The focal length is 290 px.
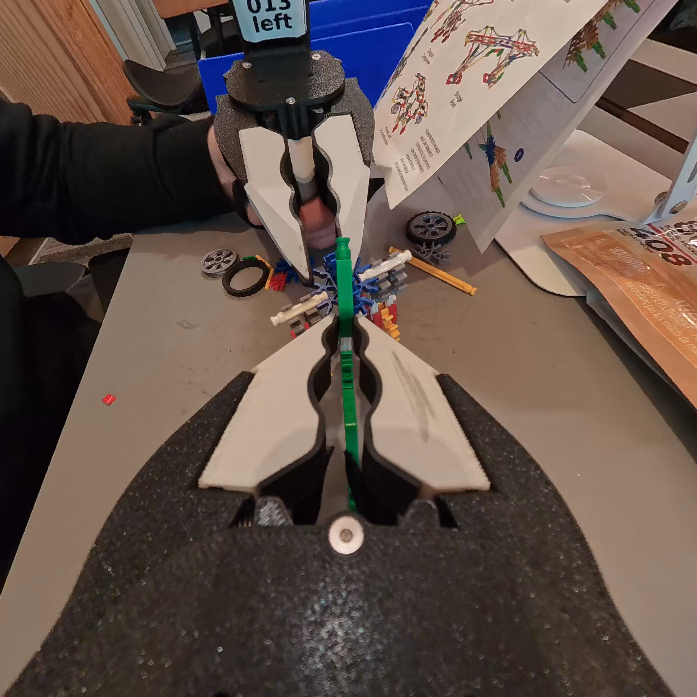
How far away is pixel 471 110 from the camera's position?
0.470 feet

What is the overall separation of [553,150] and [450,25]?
0.100 metres

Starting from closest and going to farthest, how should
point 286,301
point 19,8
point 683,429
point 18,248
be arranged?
point 683,429
point 286,301
point 19,8
point 18,248

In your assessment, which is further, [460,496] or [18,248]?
[18,248]

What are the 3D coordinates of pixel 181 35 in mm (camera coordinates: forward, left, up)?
(3874, 2215, 4143)

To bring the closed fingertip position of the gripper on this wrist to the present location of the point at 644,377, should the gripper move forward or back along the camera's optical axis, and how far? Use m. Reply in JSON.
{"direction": "forward", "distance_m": 0.026}

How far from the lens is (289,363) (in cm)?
10.0

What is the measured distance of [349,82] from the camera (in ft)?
0.606

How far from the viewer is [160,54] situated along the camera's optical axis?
3.592 metres

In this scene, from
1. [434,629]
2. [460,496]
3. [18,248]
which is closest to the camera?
[434,629]

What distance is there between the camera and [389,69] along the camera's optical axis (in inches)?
13.18

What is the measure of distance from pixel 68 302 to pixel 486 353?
1.551ft

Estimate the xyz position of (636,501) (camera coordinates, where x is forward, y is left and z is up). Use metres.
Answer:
(0.147, -0.145, -0.077)

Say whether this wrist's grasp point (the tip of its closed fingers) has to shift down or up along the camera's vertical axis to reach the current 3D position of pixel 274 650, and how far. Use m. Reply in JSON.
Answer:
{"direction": "down", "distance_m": 0.055}

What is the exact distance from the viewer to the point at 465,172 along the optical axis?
229 mm

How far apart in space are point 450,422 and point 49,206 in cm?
43.7

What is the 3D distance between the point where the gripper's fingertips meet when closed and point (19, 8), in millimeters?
807

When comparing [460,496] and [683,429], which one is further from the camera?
[683,429]

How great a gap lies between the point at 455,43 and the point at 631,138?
0.944 ft

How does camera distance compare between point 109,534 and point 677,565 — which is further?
point 677,565

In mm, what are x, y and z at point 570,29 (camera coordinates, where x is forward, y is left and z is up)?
(114, -87, 125)

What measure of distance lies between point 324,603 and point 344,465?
0.138m

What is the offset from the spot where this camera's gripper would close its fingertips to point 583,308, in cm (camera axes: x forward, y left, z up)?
(5.8, -16.8, 1.4)

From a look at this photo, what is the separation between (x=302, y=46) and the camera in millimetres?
187

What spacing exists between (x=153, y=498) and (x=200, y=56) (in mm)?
2602

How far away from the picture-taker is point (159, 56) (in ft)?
11.727

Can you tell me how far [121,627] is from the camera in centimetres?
4.1
